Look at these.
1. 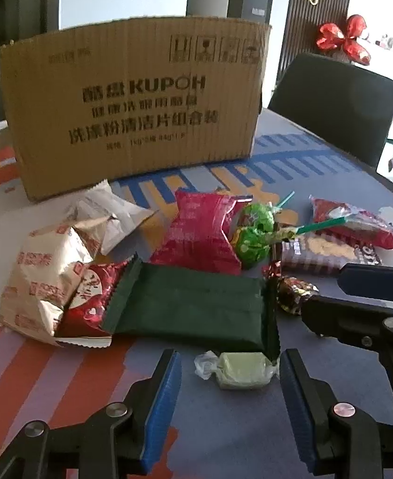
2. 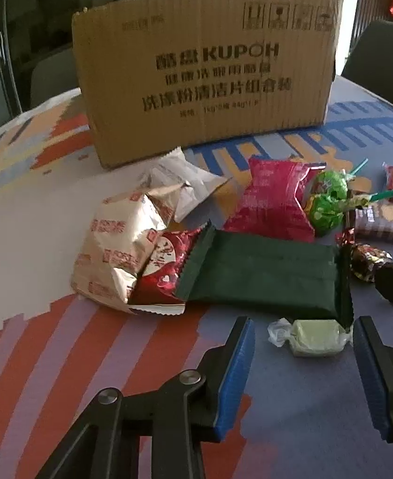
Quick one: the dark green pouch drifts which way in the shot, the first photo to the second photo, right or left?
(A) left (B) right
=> (B)
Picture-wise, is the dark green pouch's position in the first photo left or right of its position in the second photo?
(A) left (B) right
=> (A)
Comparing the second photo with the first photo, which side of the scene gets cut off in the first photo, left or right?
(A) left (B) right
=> (A)
